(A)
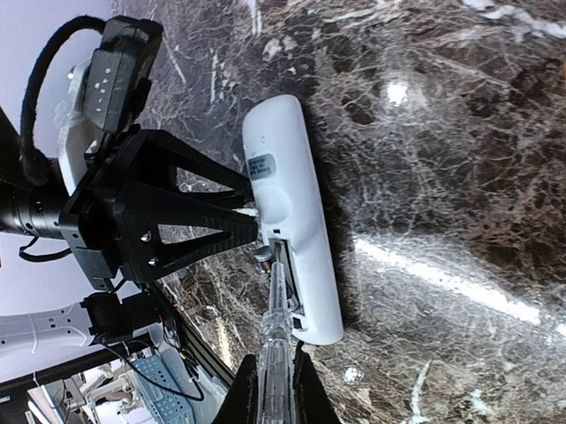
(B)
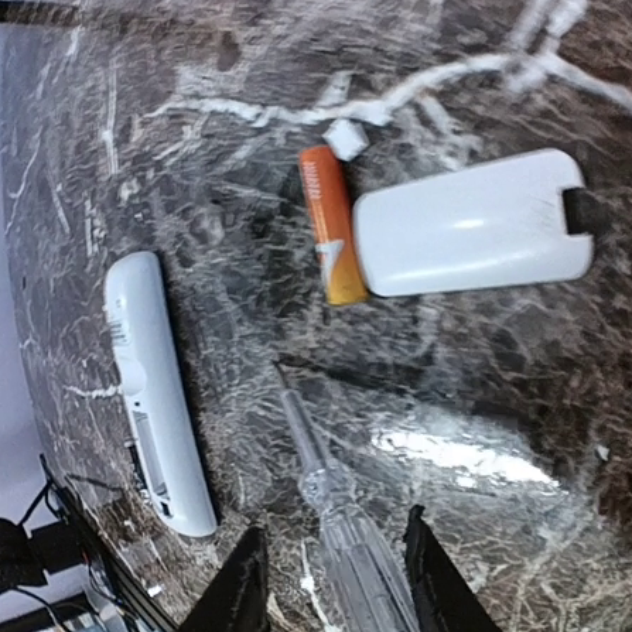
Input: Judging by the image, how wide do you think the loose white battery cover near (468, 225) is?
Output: 27 mm.
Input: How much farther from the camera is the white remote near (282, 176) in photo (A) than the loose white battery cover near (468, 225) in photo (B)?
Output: 43 mm.
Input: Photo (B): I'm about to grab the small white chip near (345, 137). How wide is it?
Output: 10 mm.
